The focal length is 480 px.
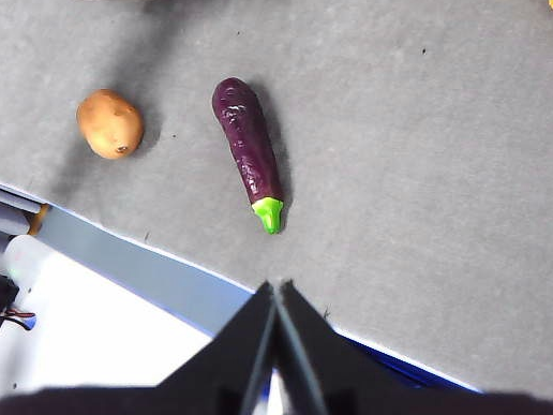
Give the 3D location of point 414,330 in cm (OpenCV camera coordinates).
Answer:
(10.4, 9.3, 36.7)

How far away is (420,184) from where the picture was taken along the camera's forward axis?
0.397 metres

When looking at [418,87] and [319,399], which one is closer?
[319,399]

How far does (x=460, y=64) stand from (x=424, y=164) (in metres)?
0.093

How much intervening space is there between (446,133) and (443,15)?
11.5 cm

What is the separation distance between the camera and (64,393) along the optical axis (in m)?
0.058

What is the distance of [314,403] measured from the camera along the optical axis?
8.2cm

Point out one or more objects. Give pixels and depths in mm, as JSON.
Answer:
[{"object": "eggplant", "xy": [249, 149], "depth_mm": 446}, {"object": "potato", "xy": [110, 124], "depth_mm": 515}, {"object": "table", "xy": [444, 158], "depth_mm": 394}]

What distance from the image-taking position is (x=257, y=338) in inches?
3.82

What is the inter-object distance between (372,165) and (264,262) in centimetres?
13.0

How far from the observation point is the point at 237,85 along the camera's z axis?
1.549 feet

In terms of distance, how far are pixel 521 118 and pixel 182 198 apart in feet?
1.058

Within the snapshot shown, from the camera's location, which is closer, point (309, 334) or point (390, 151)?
point (309, 334)

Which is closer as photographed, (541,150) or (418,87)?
(541,150)

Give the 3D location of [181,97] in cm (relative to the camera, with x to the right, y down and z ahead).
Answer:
(-10.8, -12.6, 55.1)

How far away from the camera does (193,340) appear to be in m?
0.453

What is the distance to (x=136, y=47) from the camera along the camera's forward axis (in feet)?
2.002

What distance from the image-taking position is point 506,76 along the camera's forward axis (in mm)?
390
